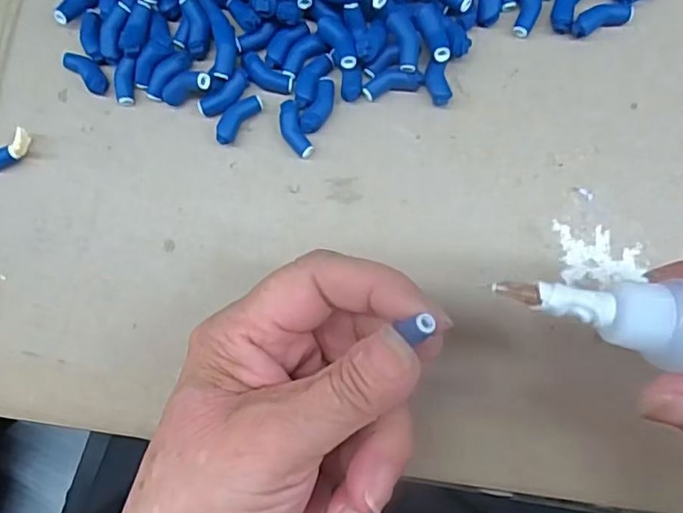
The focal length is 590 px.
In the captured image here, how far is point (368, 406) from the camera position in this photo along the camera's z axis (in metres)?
0.178

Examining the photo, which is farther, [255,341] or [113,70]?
[113,70]

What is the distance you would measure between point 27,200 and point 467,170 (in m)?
0.187

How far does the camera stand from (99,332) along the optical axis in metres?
0.239

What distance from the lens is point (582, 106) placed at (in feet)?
0.791

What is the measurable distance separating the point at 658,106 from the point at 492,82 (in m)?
0.065

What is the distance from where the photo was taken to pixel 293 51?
0.244 metres

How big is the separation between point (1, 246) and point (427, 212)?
0.181m

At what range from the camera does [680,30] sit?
0.243 meters

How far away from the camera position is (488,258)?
232 mm

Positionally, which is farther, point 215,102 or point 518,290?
point 215,102

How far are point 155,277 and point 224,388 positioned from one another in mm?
80

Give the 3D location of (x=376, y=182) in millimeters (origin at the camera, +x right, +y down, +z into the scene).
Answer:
(14, -30, 241)

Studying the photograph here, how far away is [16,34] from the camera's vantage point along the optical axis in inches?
10.30

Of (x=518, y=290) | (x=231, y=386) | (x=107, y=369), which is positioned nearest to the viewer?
(x=518, y=290)

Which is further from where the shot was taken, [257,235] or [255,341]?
[257,235]

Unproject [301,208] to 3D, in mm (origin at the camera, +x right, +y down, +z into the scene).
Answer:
(-17, -20, 241)

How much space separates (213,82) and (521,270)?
0.475 feet

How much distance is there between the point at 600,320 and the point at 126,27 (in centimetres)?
21.2

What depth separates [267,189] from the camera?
243 mm

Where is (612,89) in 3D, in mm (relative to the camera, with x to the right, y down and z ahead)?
(110, -68, 242)

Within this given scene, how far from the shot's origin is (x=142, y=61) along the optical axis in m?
0.243

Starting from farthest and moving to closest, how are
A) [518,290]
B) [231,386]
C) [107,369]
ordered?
[107,369], [231,386], [518,290]
